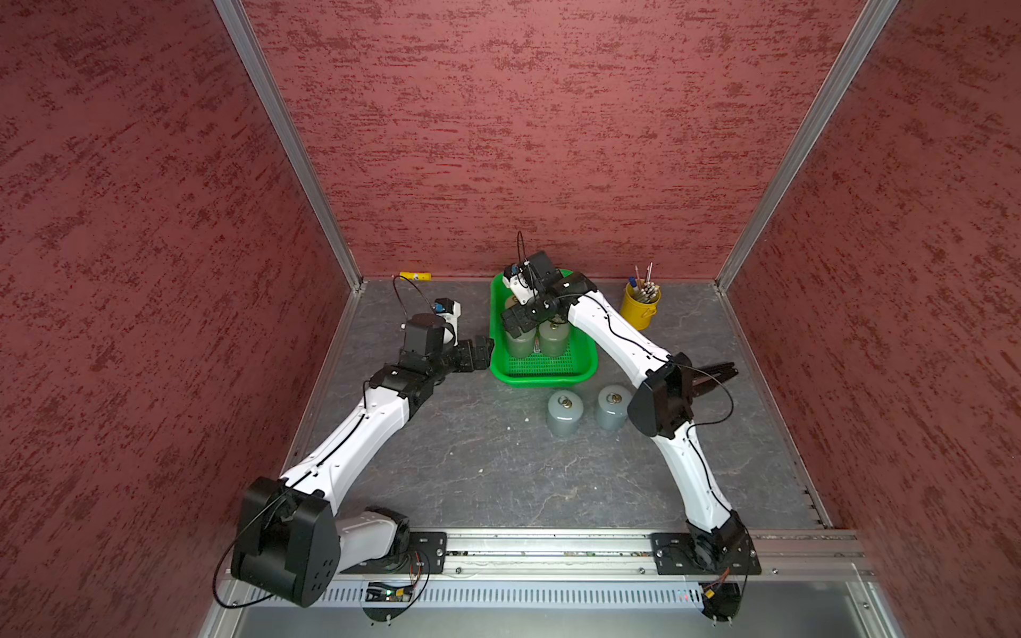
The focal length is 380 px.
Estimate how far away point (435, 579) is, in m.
0.734
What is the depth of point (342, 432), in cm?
49.6
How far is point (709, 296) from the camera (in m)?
1.206
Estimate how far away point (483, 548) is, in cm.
76.8
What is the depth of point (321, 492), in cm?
42.4
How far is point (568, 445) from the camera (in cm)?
89.8
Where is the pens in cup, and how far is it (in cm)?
(646, 291), 97.7 cm
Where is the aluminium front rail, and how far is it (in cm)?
(503, 552), 76.8 cm
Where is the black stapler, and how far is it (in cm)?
(718, 372), 99.8 cm
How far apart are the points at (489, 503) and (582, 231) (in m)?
0.755
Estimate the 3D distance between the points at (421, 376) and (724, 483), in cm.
70.8
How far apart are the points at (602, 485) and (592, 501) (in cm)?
4.2
